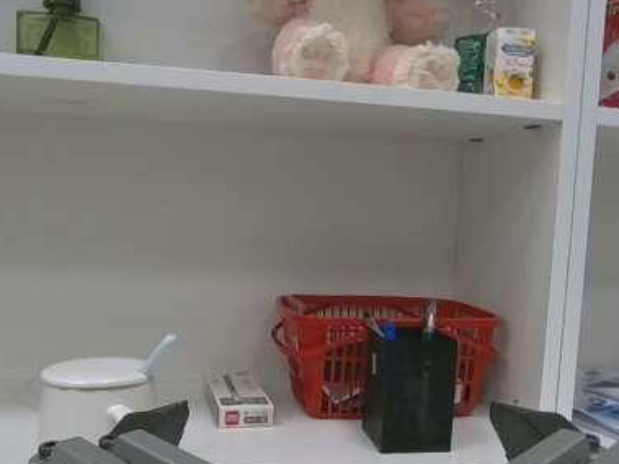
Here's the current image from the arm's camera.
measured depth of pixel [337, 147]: 84.5 cm.
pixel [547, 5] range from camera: 68.1 cm.
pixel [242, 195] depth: 82.3 cm.
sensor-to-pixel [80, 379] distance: 45.1 cm.
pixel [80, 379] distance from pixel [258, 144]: 44.3 cm.
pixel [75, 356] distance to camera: 79.0 cm.
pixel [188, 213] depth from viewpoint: 81.1 cm.
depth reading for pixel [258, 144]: 82.5 cm.
